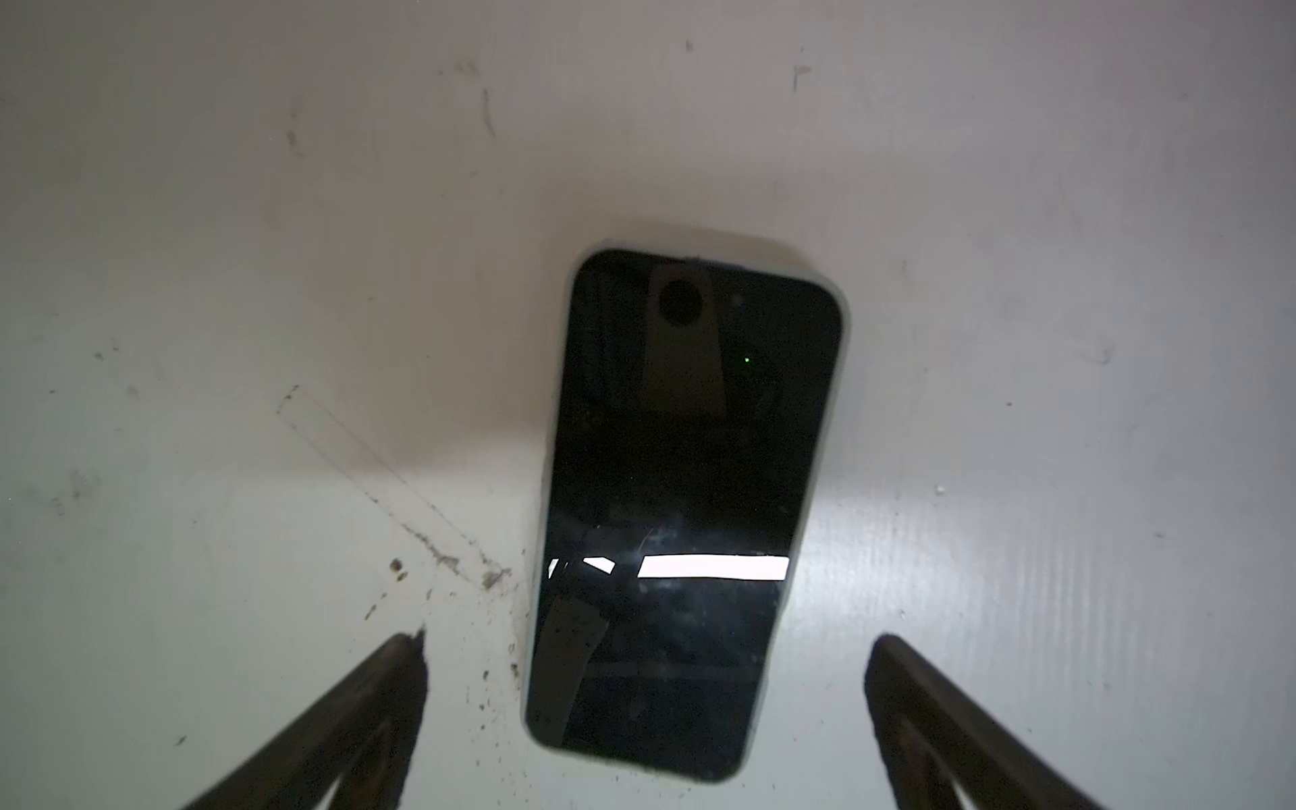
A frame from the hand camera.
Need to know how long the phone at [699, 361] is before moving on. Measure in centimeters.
14.8
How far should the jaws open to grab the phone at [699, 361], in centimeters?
7.3
